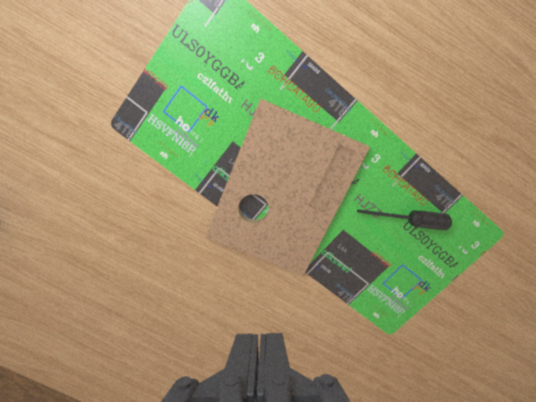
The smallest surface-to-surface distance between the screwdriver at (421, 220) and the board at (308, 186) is 0.022 metres.
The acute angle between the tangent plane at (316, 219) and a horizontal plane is 0 degrees.
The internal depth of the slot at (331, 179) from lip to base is 0.005 metres.
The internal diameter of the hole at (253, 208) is 0.038 metres.
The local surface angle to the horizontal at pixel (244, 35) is 0 degrees.
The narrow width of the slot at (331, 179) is 0.021 metres.
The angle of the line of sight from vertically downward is 18 degrees.
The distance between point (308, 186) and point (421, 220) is 0.143 metres.
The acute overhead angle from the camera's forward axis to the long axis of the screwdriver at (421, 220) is 87 degrees.
